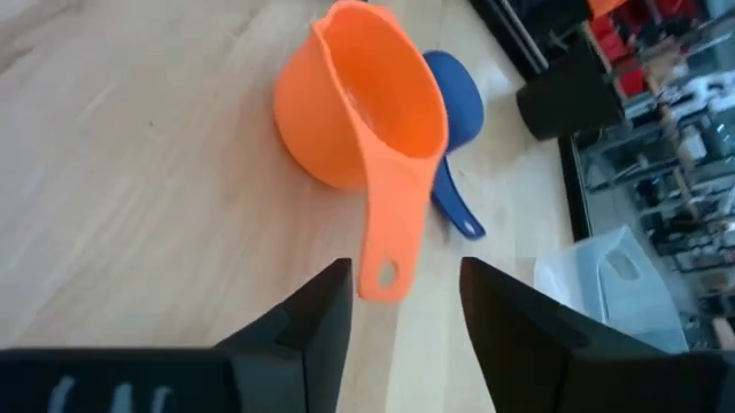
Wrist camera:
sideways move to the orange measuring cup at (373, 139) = Left: 0.9 cm.
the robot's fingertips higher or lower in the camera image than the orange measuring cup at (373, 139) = Lower.
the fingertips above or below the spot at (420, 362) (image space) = Above.
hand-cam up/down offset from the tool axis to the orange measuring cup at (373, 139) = Up: 3.1 cm.
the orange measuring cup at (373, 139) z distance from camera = 14.1 cm.
